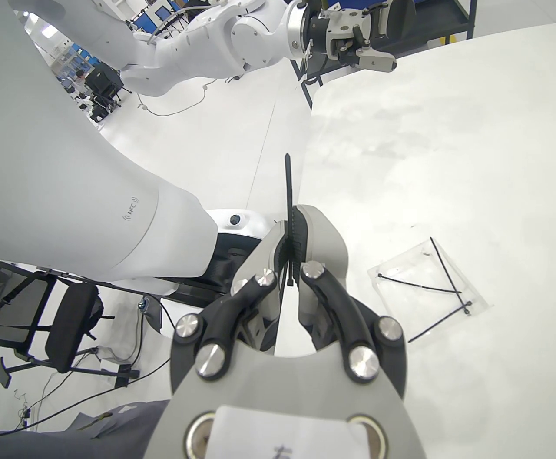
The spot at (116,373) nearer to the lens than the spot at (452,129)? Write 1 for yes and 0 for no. 0
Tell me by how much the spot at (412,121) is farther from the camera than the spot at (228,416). 32.9 cm
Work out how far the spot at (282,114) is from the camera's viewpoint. 171.9 cm
